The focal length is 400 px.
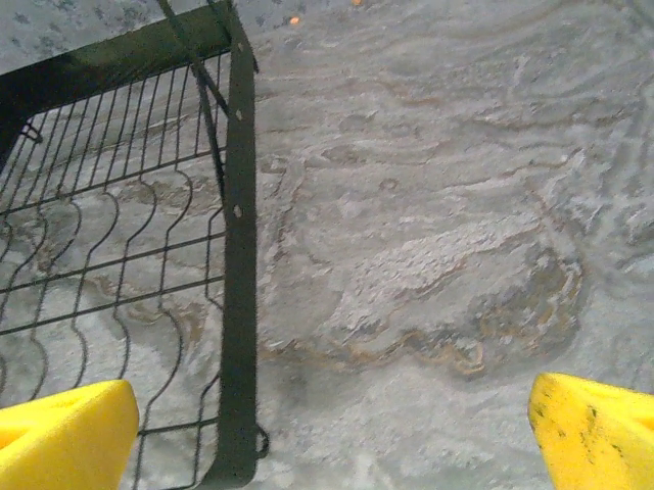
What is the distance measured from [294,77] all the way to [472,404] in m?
0.340

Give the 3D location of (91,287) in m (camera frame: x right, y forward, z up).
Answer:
(-0.198, 0.330, -0.035)

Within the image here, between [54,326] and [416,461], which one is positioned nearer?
[416,461]

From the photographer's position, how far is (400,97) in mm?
352

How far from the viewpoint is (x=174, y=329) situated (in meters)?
0.289

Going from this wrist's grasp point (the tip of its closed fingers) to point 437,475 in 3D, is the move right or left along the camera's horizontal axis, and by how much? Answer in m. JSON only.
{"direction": "right", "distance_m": 0.055}

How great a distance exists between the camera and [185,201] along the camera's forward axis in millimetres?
353

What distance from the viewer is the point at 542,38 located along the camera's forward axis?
34.6 centimetres

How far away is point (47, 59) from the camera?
407 mm

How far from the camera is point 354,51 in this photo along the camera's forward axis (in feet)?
1.320

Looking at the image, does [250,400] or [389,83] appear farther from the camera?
[389,83]

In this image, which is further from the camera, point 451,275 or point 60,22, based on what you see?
point 60,22

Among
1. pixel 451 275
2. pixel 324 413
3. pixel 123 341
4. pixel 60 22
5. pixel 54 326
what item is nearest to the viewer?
pixel 324 413

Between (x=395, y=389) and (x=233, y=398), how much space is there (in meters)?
0.093

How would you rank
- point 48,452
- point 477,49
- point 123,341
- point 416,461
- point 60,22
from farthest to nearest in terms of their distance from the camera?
point 60,22, point 477,49, point 123,341, point 416,461, point 48,452

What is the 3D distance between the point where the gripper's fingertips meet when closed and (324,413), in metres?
0.155

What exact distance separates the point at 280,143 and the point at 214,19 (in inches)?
5.87

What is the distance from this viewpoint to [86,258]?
0.348m

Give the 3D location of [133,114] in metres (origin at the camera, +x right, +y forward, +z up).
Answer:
(-0.220, 0.446, 0.147)

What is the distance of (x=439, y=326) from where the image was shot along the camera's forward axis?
0.796ft

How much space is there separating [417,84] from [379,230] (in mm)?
156

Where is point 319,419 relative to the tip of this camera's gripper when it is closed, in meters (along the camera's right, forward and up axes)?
(-0.006, 0.140, -0.066)

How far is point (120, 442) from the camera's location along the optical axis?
0.087 meters

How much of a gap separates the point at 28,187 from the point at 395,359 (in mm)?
429

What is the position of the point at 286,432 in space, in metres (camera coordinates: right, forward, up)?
(-0.025, 0.234, -0.110)

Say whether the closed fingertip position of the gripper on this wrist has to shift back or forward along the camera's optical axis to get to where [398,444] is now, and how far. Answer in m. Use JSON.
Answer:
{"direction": "forward", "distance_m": 0.123}

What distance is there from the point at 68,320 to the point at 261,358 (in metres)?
0.175
